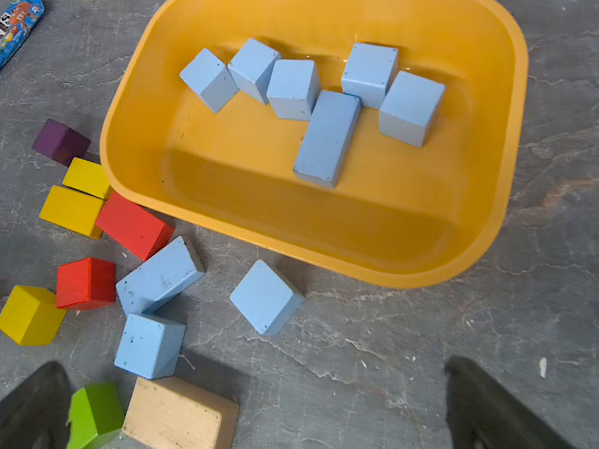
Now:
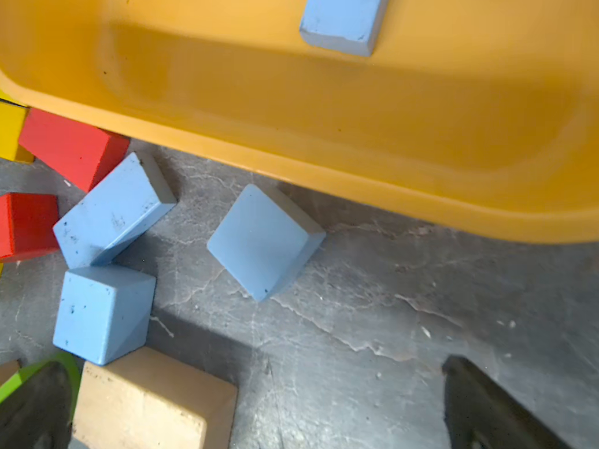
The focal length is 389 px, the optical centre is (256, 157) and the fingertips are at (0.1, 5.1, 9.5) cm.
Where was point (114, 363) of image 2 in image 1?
[157, 379]
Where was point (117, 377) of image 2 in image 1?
[160, 387]
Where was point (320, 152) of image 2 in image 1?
[302, 241]
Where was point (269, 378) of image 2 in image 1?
[261, 398]
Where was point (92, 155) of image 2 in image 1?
[151, 235]
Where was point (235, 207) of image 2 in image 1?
[247, 276]
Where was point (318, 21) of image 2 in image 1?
[304, 166]
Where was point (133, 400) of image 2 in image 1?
[171, 402]
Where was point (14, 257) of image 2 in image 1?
[82, 306]
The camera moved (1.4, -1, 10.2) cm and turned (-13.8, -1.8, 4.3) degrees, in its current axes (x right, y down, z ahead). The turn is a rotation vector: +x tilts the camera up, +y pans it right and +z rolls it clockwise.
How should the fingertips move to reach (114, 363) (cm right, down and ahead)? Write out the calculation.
In image 1: (157, 379)
Lens distortion: small
With the camera's turn undone = (157, 379) rotated by (13.8, 1.8, -4.3) degrees = (191, 272)
Parallax in y = 272 - 363 = -91 px
Pixels from centre = 272 - 157 = 115 px
Depth = (focal length * move down - pixels from centre * move ahead) / parallax = (389 * (-1) - 115 * 10.2) / (-91) = (-389 - 1173) / (-91) = -1562 / (-91) = 17.2 cm
Right of the camera ≈ -6.2 cm
Down from the camera ≈ 8.5 cm
Offset = (right, down, depth) - fingertips = (-6.2, 8.5, 17.2) - (0.1, 5.1, 9.5) = (-6.3, 3.4, 7.7) cm
Would the fingertips close on that exact spot? no
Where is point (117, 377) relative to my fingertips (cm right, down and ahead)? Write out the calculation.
In image 1: (160, 387)
Lens distortion: small
With the camera's turn undone = (160, 387) rotated by (13.8, 1.8, -4.3) degrees = (194, 279)
Parallax in y = 279 - 377 = -98 px
Pixels from centre = 279 - 157 = 122 px
Depth = (focal length * move down - pixels from centre * move ahead) / parallax = (389 * (-1) - 122 * 10.2) / (-98) = (-389 - 1244.4) / (-98) = -1633.4 / (-98) = 16.7 cm
Right of the camera ≈ -5.9 cm
Down from the camera ≈ 8.9 cm
Offset = (right, down, depth) - fingertips = (-5.9, 8.9, 16.7) - (0.1, 5.1, 9.5) = (-6.0, 3.8, 7.2) cm
Would the fingertips close on that exact spot? no
